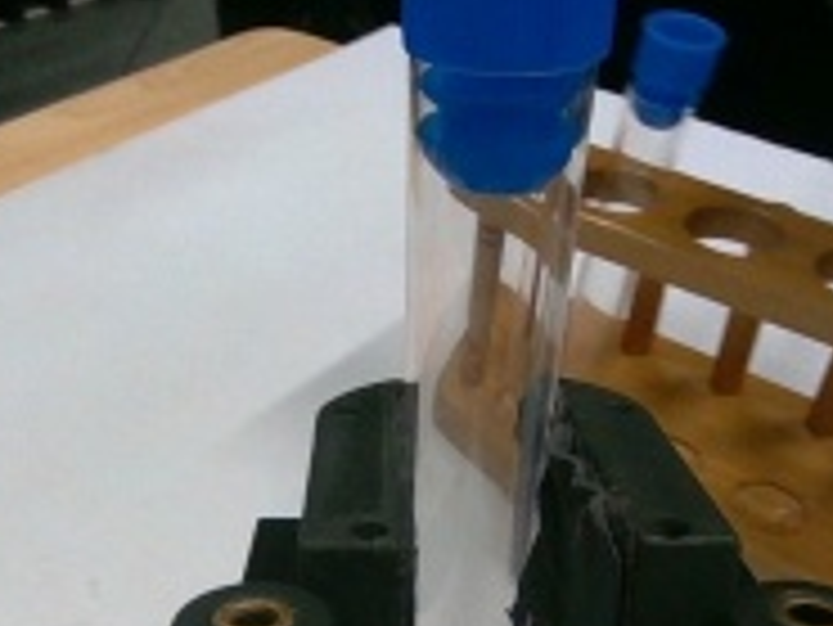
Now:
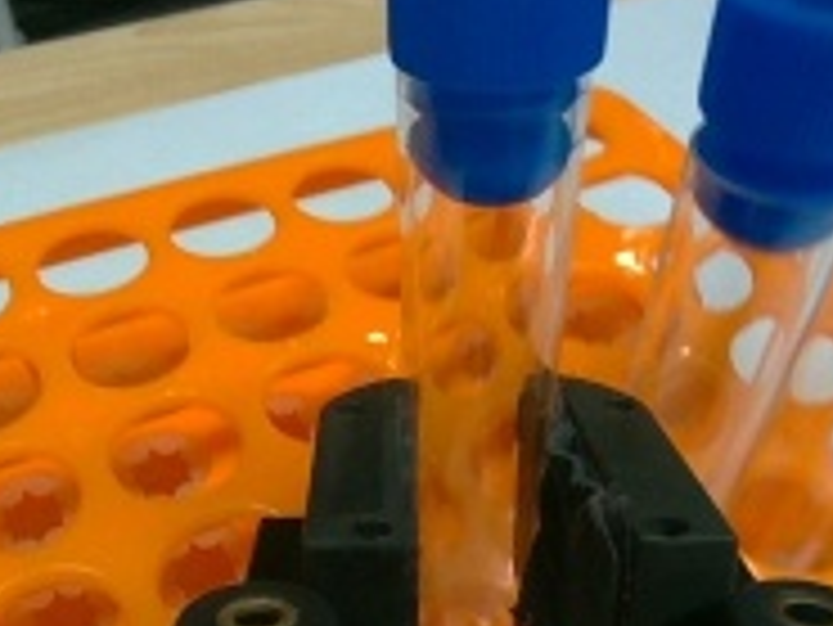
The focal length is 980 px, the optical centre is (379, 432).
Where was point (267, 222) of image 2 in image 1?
out of view
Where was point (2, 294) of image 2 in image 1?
out of view
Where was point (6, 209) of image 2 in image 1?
out of view
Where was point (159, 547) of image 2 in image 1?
out of view
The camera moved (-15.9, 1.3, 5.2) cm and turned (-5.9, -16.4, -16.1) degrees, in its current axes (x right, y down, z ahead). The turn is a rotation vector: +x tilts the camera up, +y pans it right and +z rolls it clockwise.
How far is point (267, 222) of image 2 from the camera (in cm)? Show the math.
Match in image 1: out of view, so can't triangulate
Depth ~ 17.2 cm
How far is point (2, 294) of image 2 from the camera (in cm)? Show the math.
Match in image 1: out of view, so can't triangulate
Depth ~ 16.2 cm
